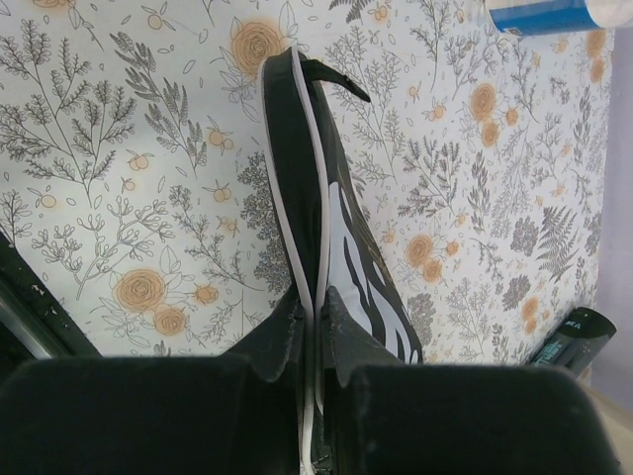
What is the depth value of the surface at (x=408, y=283)?
[A] 18.4 in
[B] 35.9 in
-> [A] 18.4 in
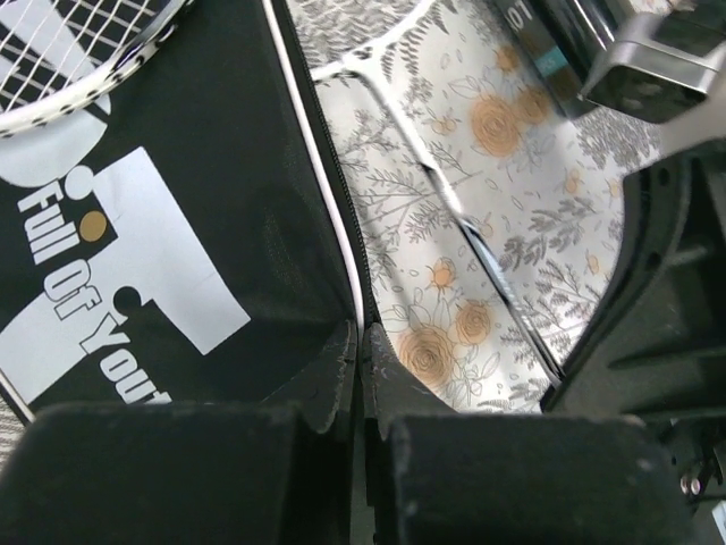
What is the depth value of the surface at (x=125, y=73)?
[A] 7.6 in
[B] 4.0 in
-> [A] 7.6 in
